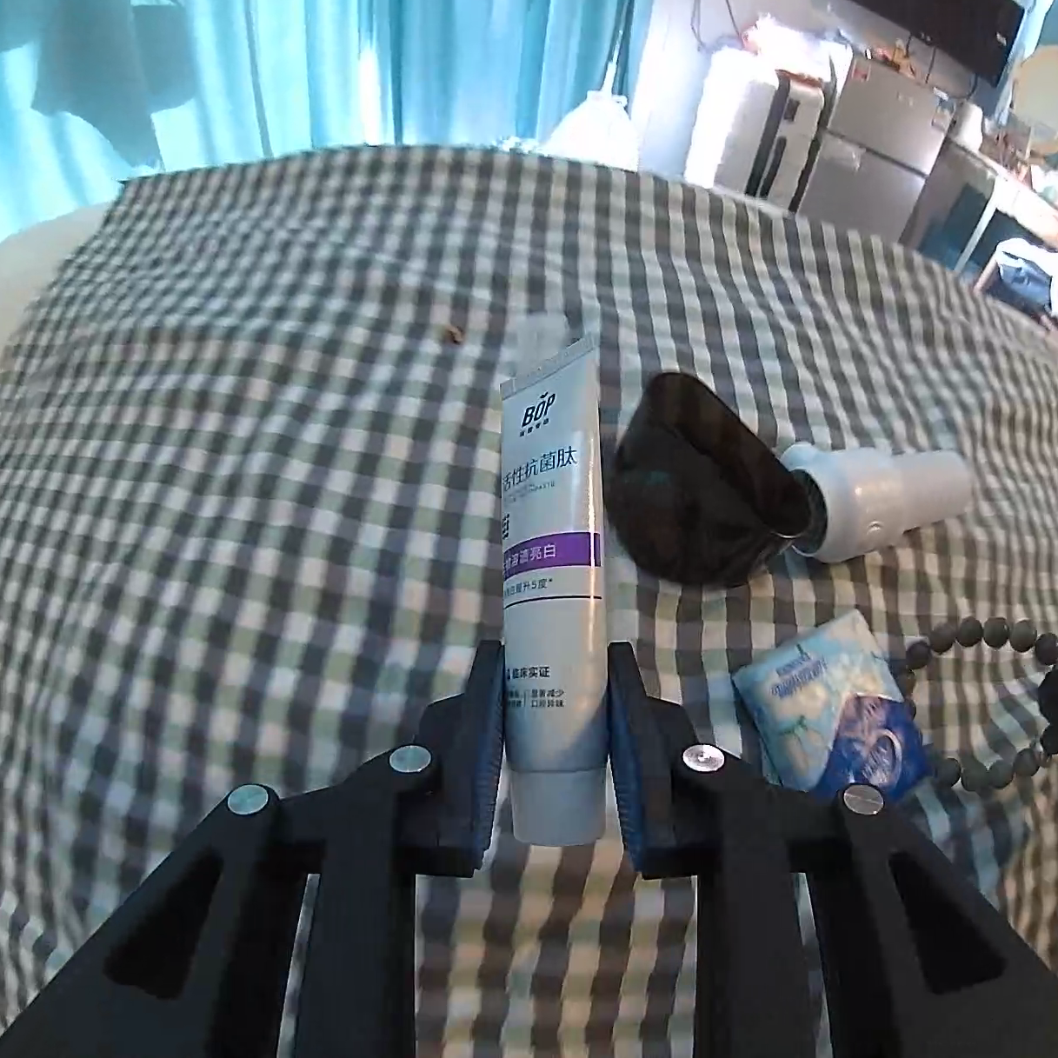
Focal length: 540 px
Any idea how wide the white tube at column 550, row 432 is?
2.1 cm
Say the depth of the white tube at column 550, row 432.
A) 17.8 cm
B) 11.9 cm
B)
